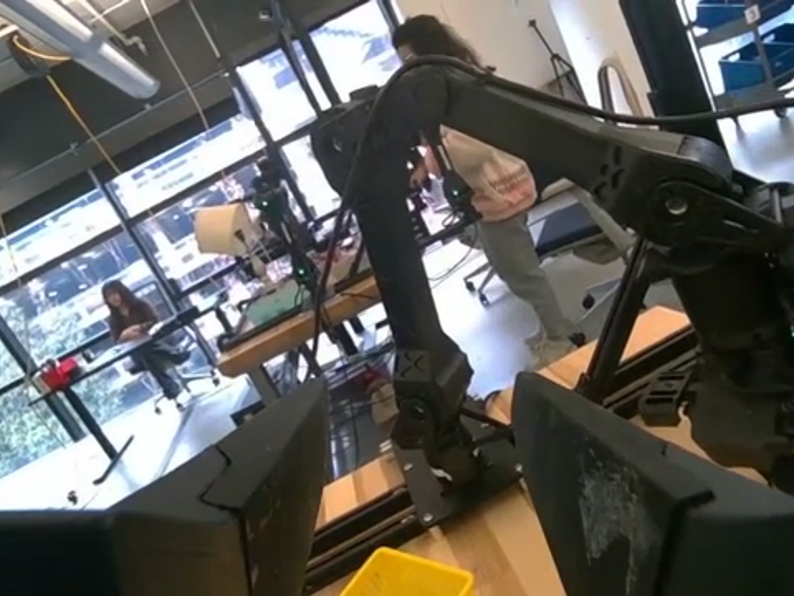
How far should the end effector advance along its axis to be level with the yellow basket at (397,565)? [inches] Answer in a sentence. The approach depth from the fingertips to the yellow basket at (397,565) is about 10.4 in.
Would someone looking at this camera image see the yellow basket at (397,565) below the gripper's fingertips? Yes.
